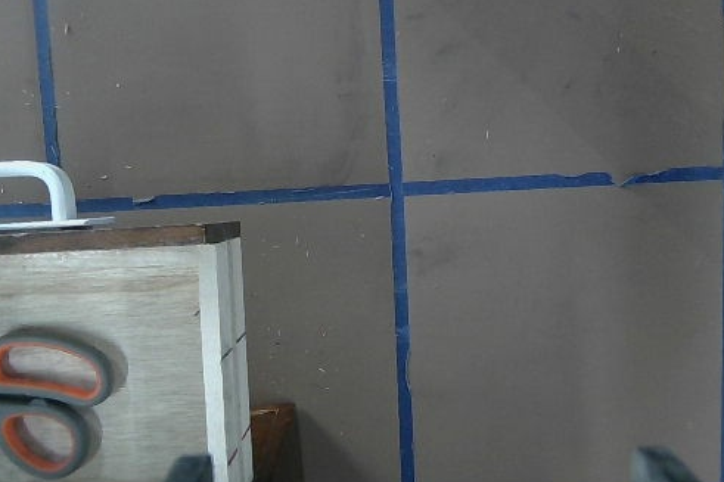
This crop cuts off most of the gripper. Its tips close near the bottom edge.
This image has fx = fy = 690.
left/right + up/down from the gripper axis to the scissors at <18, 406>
0.201m left and 0.063m down

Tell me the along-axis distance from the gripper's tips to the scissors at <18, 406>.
Roughly 0.199m

